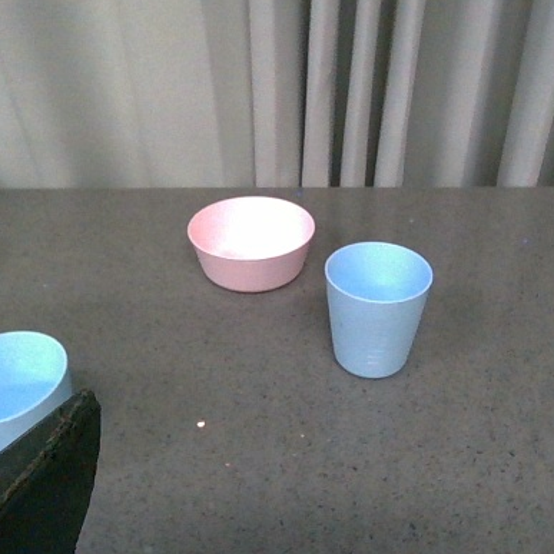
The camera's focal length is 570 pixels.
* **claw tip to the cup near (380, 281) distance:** 14 inches
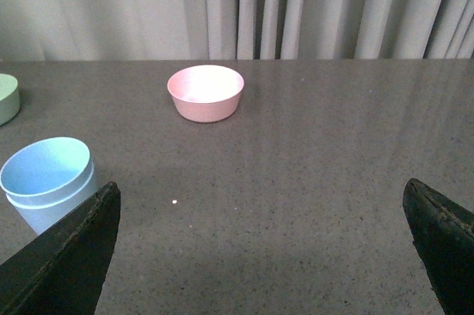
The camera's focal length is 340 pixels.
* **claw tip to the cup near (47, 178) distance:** 13 inches
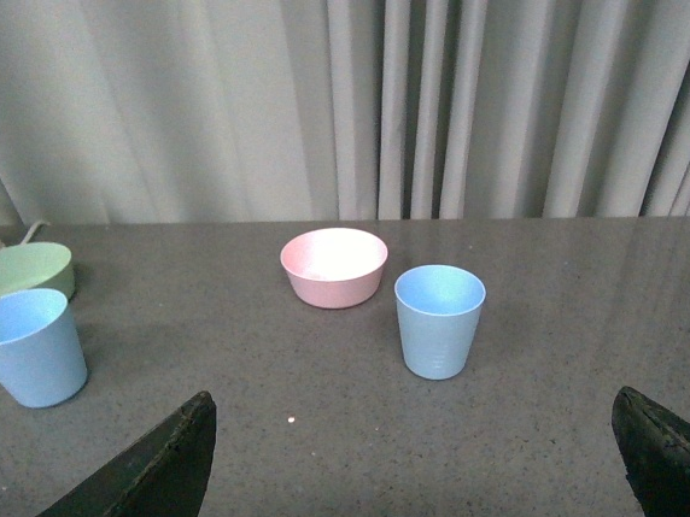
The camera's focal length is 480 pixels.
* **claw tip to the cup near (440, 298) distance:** 14 inches
